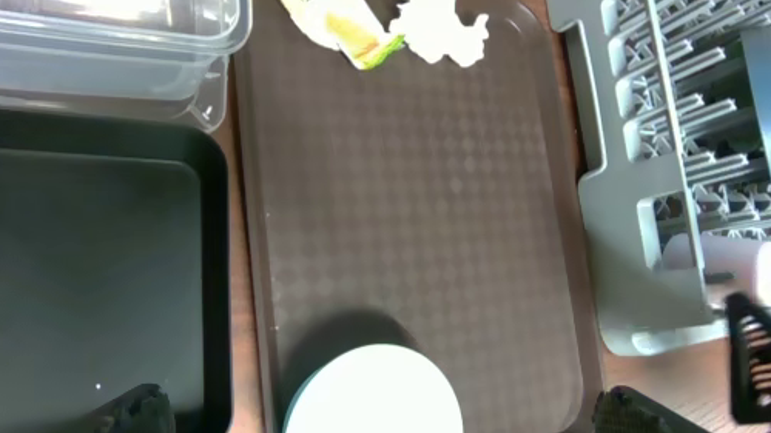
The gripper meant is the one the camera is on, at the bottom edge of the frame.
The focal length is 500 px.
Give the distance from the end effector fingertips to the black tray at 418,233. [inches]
11.7 in.
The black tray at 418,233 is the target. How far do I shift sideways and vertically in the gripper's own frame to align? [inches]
1.1 in right and 3.8 in down.
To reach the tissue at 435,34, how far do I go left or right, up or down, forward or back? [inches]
1.6 in right, 1.6 in up and 14.2 in forward.
